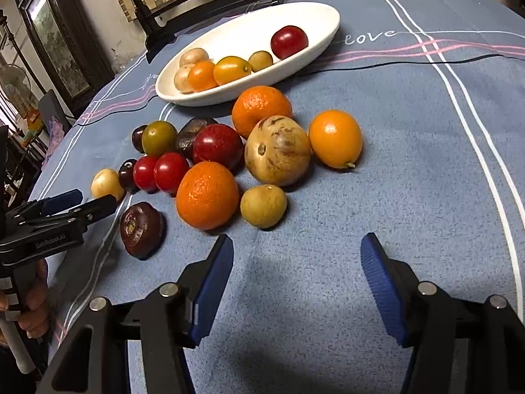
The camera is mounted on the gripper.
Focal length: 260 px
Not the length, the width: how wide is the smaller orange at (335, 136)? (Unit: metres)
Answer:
0.033 m, roughly.
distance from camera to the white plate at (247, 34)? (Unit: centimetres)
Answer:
36.6 cm, roughly.
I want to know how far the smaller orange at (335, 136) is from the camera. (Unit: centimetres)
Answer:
Close to 15.2 cm.
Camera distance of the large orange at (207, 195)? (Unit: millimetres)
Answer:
147 mm from the camera.
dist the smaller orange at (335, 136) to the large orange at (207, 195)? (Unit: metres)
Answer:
Just about 0.084 m.
